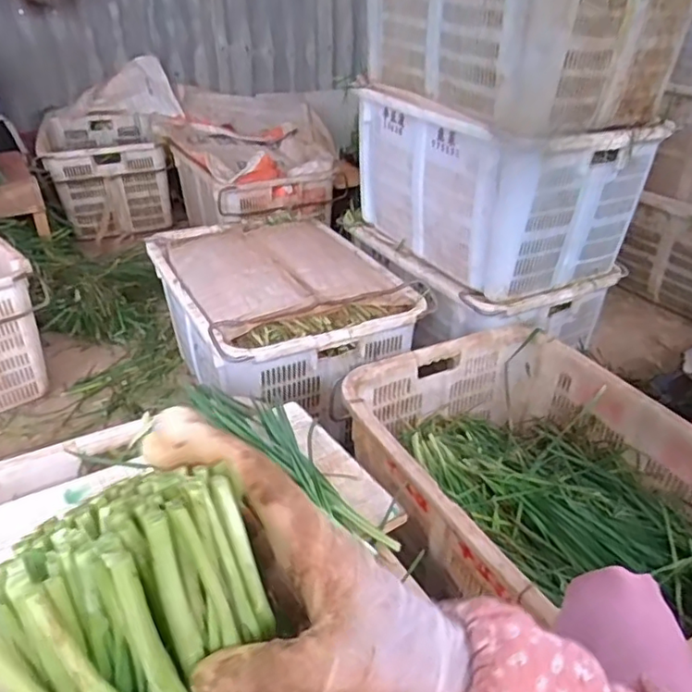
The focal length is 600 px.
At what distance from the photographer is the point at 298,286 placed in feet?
4.558

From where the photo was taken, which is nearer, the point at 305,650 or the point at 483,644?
the point at 305,650

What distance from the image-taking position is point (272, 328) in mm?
1249

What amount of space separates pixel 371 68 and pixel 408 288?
0.654 meters

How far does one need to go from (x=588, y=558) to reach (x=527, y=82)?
2.901 feet

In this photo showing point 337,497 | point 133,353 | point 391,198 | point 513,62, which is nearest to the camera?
point 337,497

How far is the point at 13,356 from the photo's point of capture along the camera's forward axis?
1571 millimetres

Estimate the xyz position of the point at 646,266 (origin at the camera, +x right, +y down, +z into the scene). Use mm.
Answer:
(1262, -330, 2478)

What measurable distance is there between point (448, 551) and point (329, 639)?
0.711m

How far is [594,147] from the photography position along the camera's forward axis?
123.5cm

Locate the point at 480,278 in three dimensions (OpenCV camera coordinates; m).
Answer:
(0.316, -0.158, 1.396)

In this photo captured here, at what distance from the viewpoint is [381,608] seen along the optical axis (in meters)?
0.249

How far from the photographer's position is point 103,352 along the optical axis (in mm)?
1958

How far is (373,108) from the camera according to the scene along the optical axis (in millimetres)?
1610

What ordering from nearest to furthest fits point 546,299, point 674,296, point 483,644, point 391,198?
point 483,644 → point 546,299 → point 391,198 → point 674,296

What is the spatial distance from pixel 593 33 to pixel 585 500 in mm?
862

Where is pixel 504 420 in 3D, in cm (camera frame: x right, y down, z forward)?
(37.0, 17.4, 137.4)

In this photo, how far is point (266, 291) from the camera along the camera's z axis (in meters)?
1.359

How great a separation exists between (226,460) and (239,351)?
0.924 meters

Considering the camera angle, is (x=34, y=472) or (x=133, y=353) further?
(x=133, y=353)

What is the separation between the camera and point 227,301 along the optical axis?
1.348 meters

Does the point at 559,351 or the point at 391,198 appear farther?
the point at 391,198

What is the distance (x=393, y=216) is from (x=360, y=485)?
1.027 m
